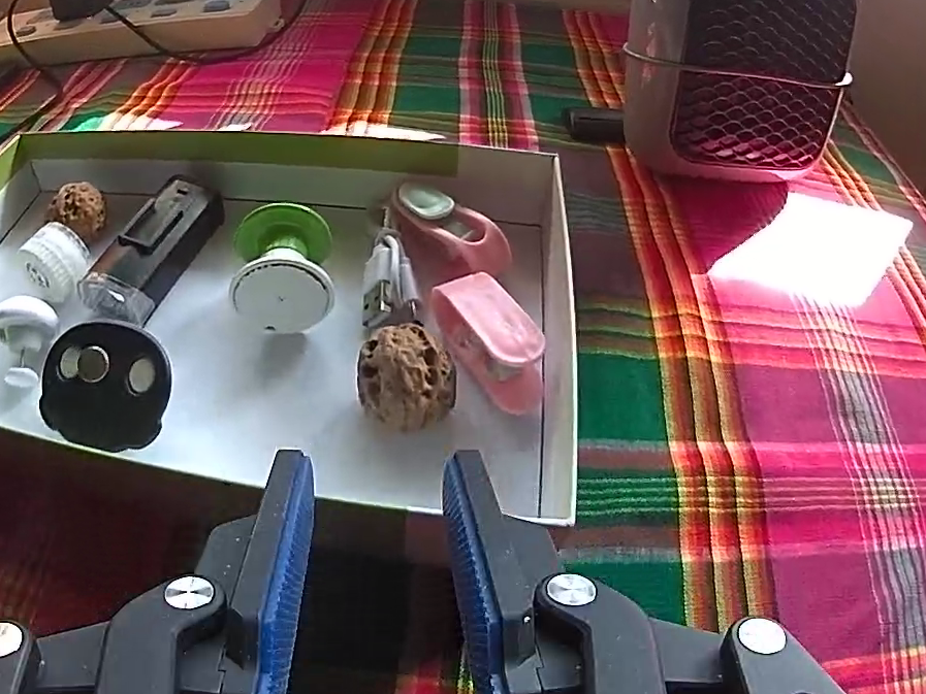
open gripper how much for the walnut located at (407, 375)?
about 2.8 cm

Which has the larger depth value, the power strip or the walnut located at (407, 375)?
the power strip

